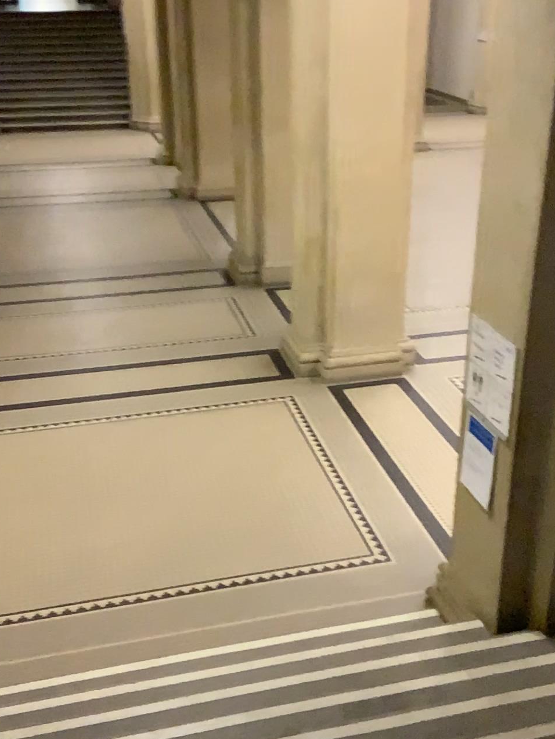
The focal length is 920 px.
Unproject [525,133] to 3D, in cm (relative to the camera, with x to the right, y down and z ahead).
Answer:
(98, -94, 364)

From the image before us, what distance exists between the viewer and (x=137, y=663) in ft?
14.8

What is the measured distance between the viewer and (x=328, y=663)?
163 inches

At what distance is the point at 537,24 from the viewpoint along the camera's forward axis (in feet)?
11.4

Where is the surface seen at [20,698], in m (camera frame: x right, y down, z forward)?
(-1.15, 1.48, 4.13)

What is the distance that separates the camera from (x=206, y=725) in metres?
3.51

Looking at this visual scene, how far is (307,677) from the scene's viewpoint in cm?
397

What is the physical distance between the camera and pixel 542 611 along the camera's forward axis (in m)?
4.16

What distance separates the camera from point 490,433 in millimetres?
4111

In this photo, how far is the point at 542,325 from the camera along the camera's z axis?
376 cm

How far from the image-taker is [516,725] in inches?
123

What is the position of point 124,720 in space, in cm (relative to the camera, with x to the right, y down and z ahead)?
(-61, 141, 369)
